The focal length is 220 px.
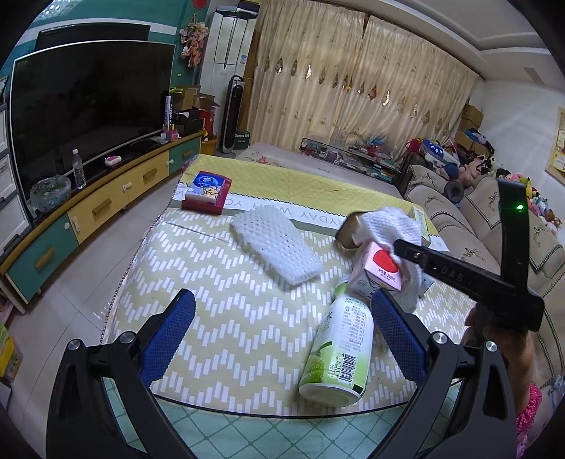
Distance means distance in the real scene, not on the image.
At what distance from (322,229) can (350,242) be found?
2.53 inches

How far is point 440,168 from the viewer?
1.806m

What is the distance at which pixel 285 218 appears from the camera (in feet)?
1.088

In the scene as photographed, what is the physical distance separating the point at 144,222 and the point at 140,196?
34.4 cm

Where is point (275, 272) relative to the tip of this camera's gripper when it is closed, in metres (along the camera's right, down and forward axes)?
(-0.006, 0.015, 0.139)

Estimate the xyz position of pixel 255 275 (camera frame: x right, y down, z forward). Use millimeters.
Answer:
(-30, 52, 260)

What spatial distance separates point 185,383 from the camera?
14.3cm

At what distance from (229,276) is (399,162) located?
2.863 meters

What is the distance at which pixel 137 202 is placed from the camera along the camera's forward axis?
137.5 centimetres

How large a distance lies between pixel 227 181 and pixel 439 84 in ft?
10.154

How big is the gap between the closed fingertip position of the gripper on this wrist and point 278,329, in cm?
10.4

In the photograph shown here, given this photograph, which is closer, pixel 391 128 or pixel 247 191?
pixel 247 191

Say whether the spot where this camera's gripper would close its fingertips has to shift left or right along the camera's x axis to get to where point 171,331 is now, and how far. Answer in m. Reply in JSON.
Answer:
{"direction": "left", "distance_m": 0.047}

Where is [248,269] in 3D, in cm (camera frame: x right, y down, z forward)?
(-3.9, 4.5, 26.5)

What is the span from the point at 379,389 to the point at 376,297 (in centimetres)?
15.7

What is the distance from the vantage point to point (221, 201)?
1.125 feet

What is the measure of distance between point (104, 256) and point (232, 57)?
2321 mm

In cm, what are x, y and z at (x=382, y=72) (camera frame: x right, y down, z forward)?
(126.3, -199.7, 192.7)

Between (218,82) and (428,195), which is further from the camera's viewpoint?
(218,82)

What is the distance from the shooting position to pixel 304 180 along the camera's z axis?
0.462m

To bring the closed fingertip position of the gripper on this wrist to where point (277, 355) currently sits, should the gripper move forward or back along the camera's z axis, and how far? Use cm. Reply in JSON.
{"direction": "forward", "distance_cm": 5.7}

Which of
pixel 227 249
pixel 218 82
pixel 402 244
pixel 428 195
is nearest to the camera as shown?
pixel 402 244

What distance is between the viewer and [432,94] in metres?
1.843

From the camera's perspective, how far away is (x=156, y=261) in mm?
233

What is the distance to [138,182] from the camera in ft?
4.199

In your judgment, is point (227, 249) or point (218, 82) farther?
point (218, 82)

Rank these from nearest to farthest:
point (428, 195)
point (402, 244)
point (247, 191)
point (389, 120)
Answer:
point (402, 244) < point (247, 191) < point (428, 195) < point (389, 120)
